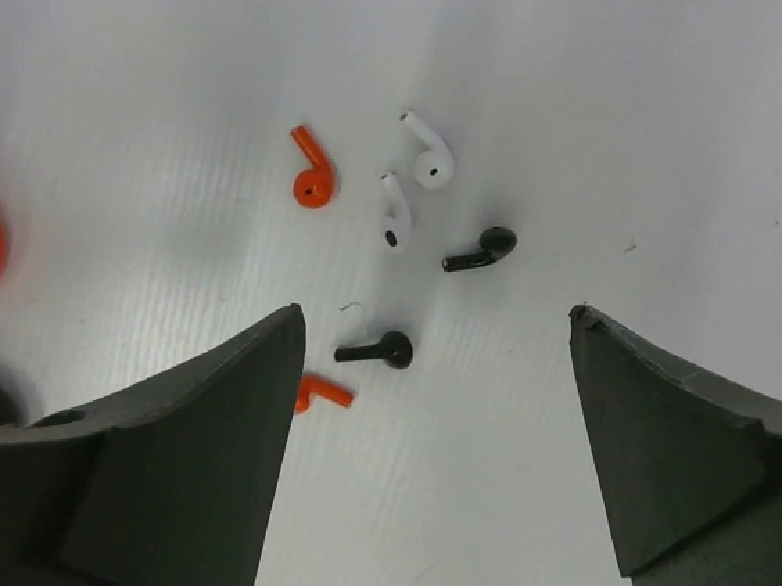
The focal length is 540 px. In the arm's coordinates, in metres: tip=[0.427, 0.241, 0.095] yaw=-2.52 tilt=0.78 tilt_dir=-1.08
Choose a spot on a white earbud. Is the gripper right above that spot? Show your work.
White earbud: at (436, 166)
Spot straight below the gripper: (414, 273)
Offset right in the image ≈ 0.008 m
Offset up in the image ≈ 0.044 m
Image right, in the arm's axes = (cos(yaw), sin(yaw)) = (cos(-2.52), sin(-2.52)) = (-0.813, -0.582)
Image up, in the arm's axes = (-sin(yaw), cos(yaw)) = (0.582, -0.813)
Move = offset right · image right + offset up · image up = 0.008 · (-0.813, -0.582) + 0.044 · (0.582, -0.813) = (0.019, -0.040) m
New position = tip + move = (0.427, 0.241) + (0.019, -0.040) = (0.446, 0.201) m
Length of the move = √(0.019² + (-0.040)²) = 0.044 m
Lined up (within 0.02 m)? 0.044 ≥ 0.02, so no
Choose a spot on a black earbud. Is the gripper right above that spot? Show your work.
Black earbud: at (497, 240)
Spot straight below the gripper: (414, 273)
Offset right in the image ≈ 0.033 m
Offset up in the image ≈ 0.014 m
Image right, in the arm's axes = (cos(yaw), sin(yaw)) = (cos(-2.52), sin(-2.52)) = (-0.813, -0.582)
Image up, in the arm's axes = (-sin(yaw), cos(yaw)) = (0.582, -0.813)
Move = offset right · image right + offset up · image up = 0.033 · (-0.813, -0.582) + 0.014 · (0.582, -0.813) = (-0.019, -0.031) m
New position = tip + move = (0.427, 0.241) + (-0.019, -0.031) = (0.408, 0.210) m
Length of the move = √((-0.019)² + (-0.031)²) = 0.036 m
Lined up (within 0.02 m)? 0.036 ≥ 0.02, so no
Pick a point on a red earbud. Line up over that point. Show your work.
Red earbud: at (315, 183)
Spot straight below the gripper: (414, 273)
Offset right in the image ≈ -0.039 m
Offset up in the image ≈ 0.038 m
Image right, in the arm's axes = (cos(yaw), sin(yaw)) = (cos(-2.52), sin(-2.52)) = (-0.813, -0.582)
Image up, in the arm's axes = (-sin(yaw), cos(yaw)) = (0.582, -0.813)
Move = offset right · image right + offset up · image up = -0.039 · (-0.813, -0.582) + 0.038 · (0.582, -0.813) = (0.054, -0.008) m
New position = tip + move = (0.427, 0.241) + (0.054, -0.008) = (0.481, 0.233) m
Length of the move = √(0.054² + (-0.008)²) = 0.055 m
Lined up before moving (within 0.02 m)? 0.055 ≥ 0.02, so no
